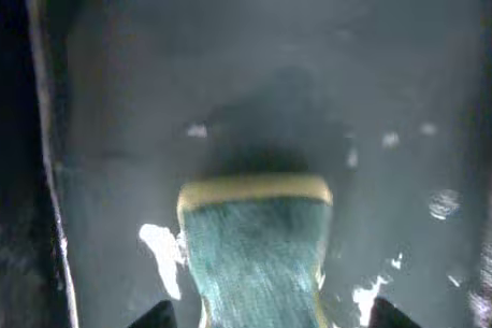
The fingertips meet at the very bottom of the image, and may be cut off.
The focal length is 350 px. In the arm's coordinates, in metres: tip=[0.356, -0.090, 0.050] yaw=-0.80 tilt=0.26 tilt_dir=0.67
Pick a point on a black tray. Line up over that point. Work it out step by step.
Black tray: at (254, 86)
Going straight down, the gripper lands at: (271, 282)
Gap right in the picture ≈ -0.007 m
Gap up in the picture ≈ 0.065 m
Picture right, in the arm's axes = (cos(yaw), sin(yaw)) = (cos(-0.80), sin(-0.80)) = (0.697, -0.717)
Picture up, in the arm's axes = (-sin(yaw), cos(yaw)) = (0.717, 0.697)
Move = gap right × picture right + gap up × picture up = -0.007 × (0.697, -0.717) + 0.065 × (0.717, 0.697) = (0.042, 0.050) m
New position = tip + move = (0.356, -0.090) + (0.042, 0.050) = (0.398, -0.040) m
Length of the move = √(0.042² + 0.050²) = 0.065 m
Lined up before moving (within 0.02 m)? 0.065 ≥ 0.02, so no
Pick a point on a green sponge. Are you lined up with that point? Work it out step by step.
Green sponge: at (258, 280)
Going straight down, the gripper lands at: (271, 282)
Gap right in the picture ≈ -0.005 m
Gap up in the picture ≈ 0.001 m
Picture right, in the arm's axes = (cos(yaw), sin(yaw)) = (cos(-0.80), sin(-0.80)) = (0.697, -0.717)
Picture up, in the arm's axes = (-sin(yaw), cos(yaw)) = (0.717, 0.697)
Move = gap right × picture right + gap up × picture up = -0.005 × (0.697, -0.717) + 0.001 × (0.717, 0.697) = (-0.003, 0.004) m
New position = tip + move = (0.356, -0.090) + (-0.003, 0.004) = (0.353, -0.086) m
Length of the move = √((-0.003)² + 0.004²) = 0.005 m
Lined up (within 0.02 m)? 0.005 < 0.02, so yes
